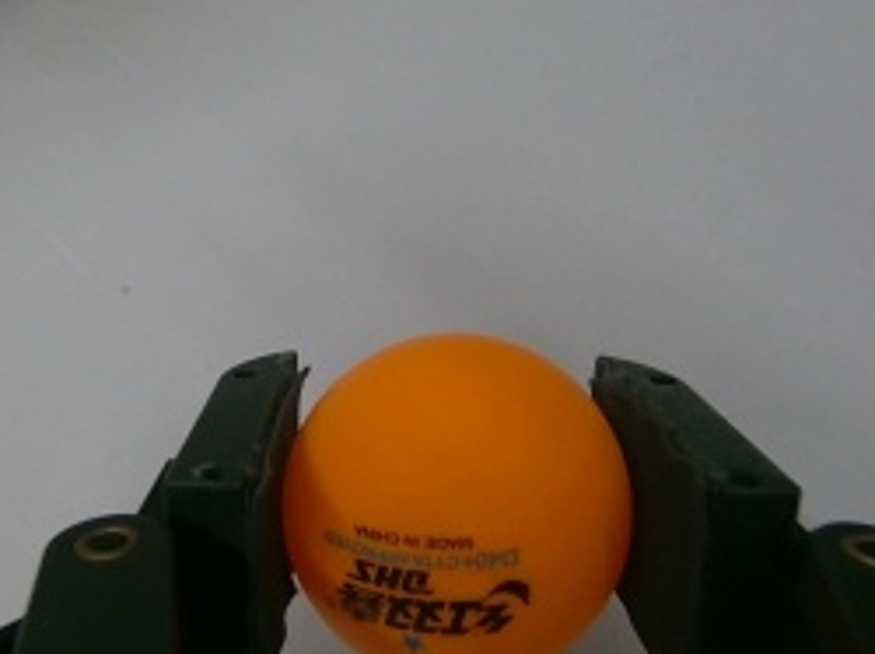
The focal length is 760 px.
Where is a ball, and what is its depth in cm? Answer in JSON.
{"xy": [456, 477], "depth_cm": 6.4}
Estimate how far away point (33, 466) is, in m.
0.147
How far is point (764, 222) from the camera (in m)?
0.161
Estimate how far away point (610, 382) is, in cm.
8.9
